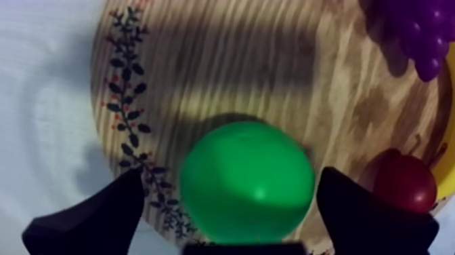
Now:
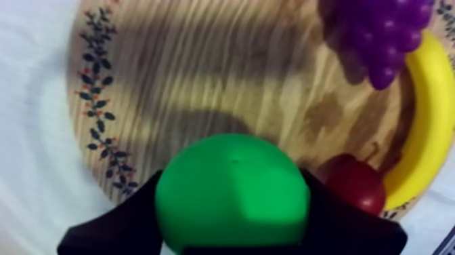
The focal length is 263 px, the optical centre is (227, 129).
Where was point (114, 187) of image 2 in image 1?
[151, 206]
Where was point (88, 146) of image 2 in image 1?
[119, 163]
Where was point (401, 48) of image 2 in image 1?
[446, 38]
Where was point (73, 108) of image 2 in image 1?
[100, 122]
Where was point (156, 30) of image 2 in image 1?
[194, 28]
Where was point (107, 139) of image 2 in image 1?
[142, 154]
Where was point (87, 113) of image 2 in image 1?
[117, 127]
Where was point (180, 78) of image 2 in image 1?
[223, 79]
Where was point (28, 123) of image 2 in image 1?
[46, 142]
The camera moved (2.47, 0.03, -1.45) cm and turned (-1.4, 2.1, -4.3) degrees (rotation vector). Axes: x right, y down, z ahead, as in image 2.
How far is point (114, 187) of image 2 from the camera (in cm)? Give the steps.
In image 1: (151, 206)
Lens distortion: too large to triangulate
Estimated depth ~ 18.6 cm
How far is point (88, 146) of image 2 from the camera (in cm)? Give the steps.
In image 1: (119, 163)
Lens distortion: too large to triangulate
Estimated depth ~ 17.2 cm
